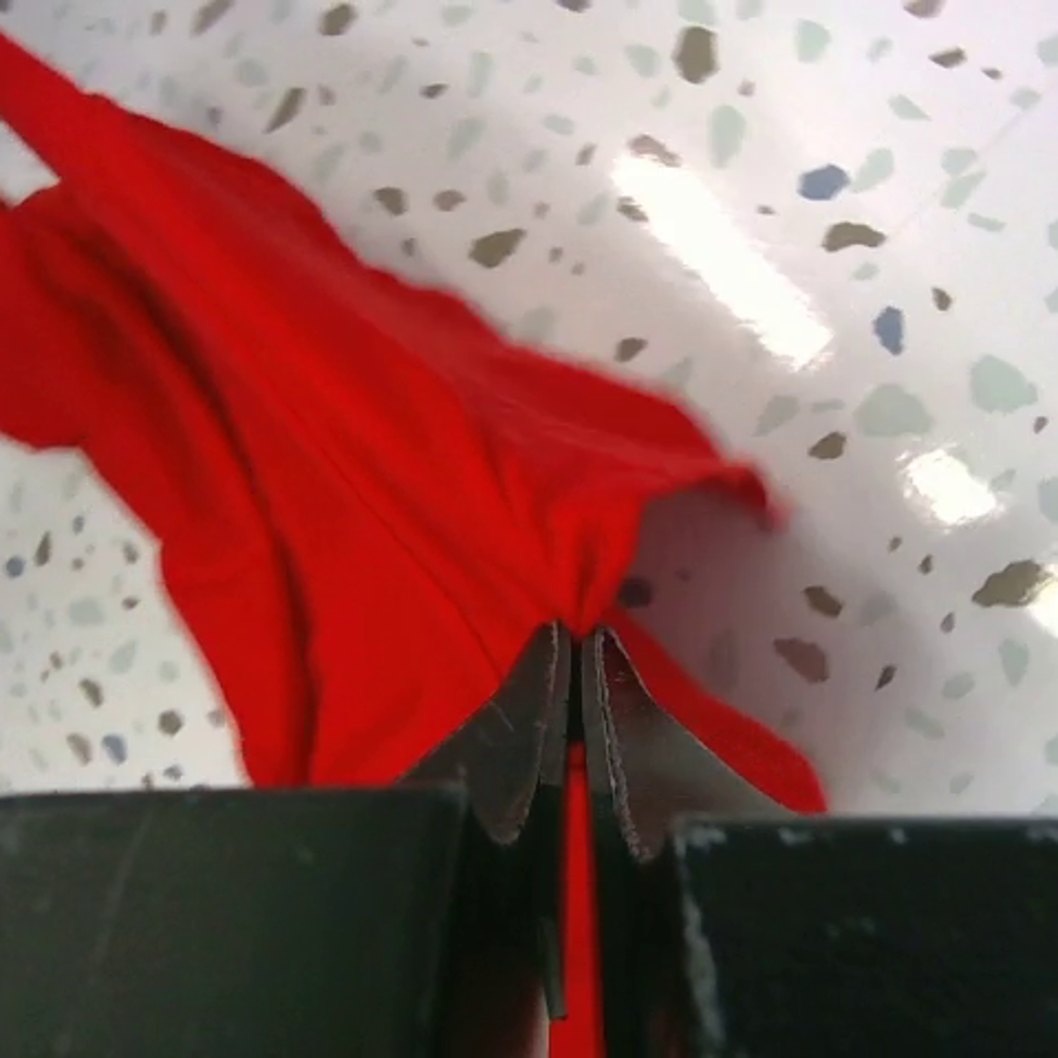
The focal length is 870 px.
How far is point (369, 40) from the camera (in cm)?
37.3
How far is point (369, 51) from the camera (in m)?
0.373
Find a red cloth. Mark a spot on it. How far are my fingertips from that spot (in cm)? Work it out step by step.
Where the fingertips would meet: at (578, 647), depth: about 14.9 cm
Red cloth: at (267, 450), depth: about 37.2 cm
Forward = object depth - fingertip depth = 37.2 - 14.9 = 22.3 cm
Right of the fingertips: about -13.6 cm
Down from the fingertips: about -5.7 cm
Straight-line distance = sqrt(forward^2 + right^2 + down^2) = sqrt(22.3^2 + (-13.6)^2 + (-5.7)^2) = 26.7 cm
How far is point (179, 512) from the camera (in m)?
0.390
